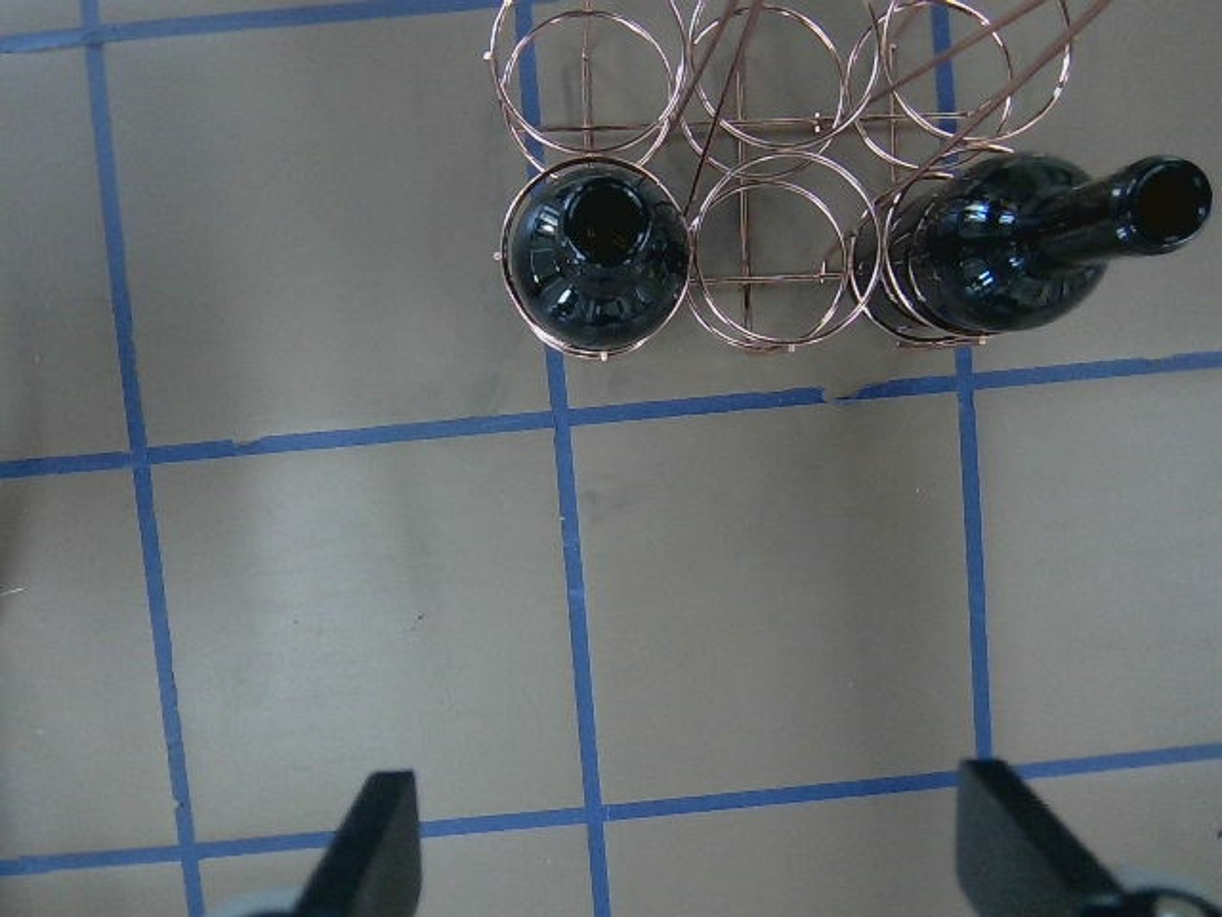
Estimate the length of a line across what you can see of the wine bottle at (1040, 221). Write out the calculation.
Actual span ≈ 6.6 cm
Edges: (1040, 155), (1040, 325)
Apparent span = 325 - 155 = 170 px
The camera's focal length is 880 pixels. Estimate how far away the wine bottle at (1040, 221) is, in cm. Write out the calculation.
Depth = focal length * actual span / apparent span = 880 * 6.6 / 170 = 34.2 cm
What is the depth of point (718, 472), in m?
0.520
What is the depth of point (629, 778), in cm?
53.2
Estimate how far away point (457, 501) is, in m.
0.517
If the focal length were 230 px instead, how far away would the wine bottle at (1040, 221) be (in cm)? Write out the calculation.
Depth = focal length * actual span / apparent span = 230 * 6.6 / 170 = 8.9 cm
